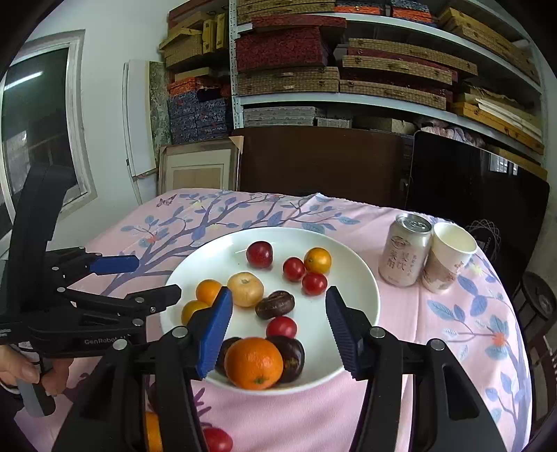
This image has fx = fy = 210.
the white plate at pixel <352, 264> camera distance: 27.0 centimeters
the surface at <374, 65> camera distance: 65.5 centimeters
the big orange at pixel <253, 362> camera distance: 12.9 centimeters
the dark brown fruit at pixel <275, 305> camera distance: 21.7 centimeters
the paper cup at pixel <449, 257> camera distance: 20.3 centimeters
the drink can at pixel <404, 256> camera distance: 23.8 centimeters
